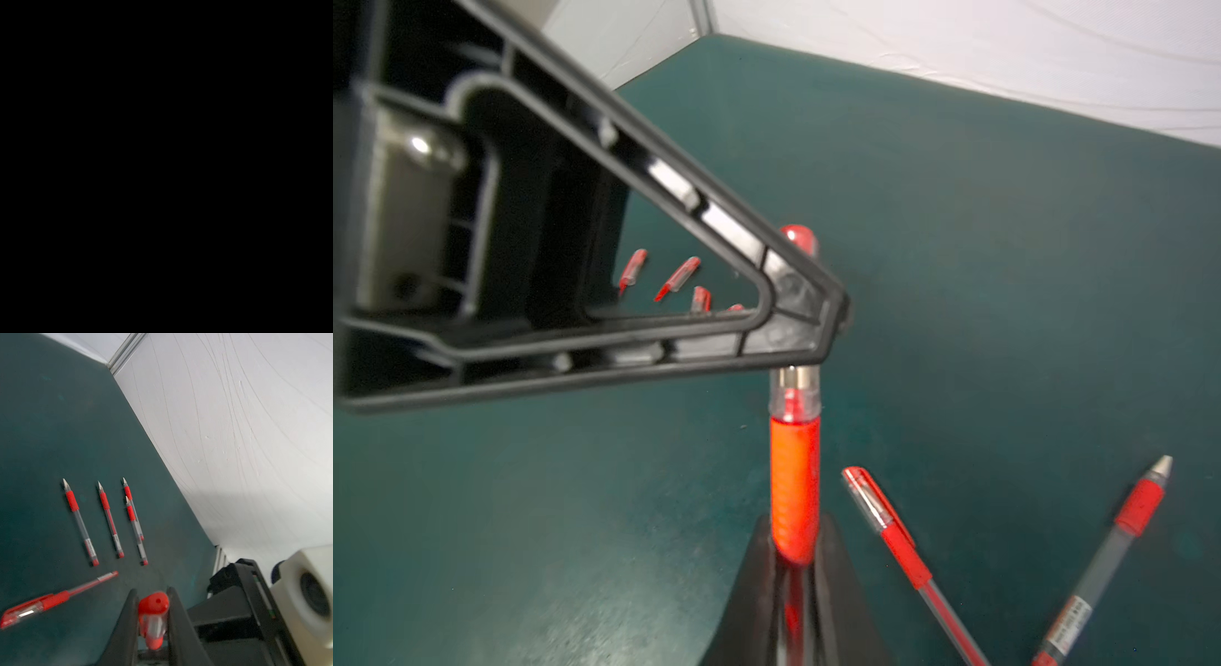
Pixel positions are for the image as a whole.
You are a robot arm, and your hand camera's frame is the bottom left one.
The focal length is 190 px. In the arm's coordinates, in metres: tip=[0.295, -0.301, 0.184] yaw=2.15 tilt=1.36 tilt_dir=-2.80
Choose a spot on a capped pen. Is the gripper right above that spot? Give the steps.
Capped pen: at (59, 598)
Spot straight below the gripper: (19, 644)
Gap right in the picture ≈ 0.022 m
Gap up in the picture ≈ 0.043 m
Picture right, in the arm's axes = (cos(yaw), sin(yaw)) = (cos(2.15), sin(2.15)) = (-0.547, 0.837)
Picture up, in the arm's axes = (-sin(yaw), cos(yaw)) = (-0.837, -0.547)
Move = gap right × picture right + gap up × picture up = 0.022 × (-0.547, 0.837) + 0.043 × (-0.837, -0.547) = (-0.048, -0.005) m
Target = tip + move = (0.295, -0.301) + (-0.048, -0.005) = (0.247, -0.306) m
Length of the move = √((-0.048)² + (-0.005)²) = 0.048 m
Lined up (within 0.02 m)? 0.048 ≥ 0.02, so no
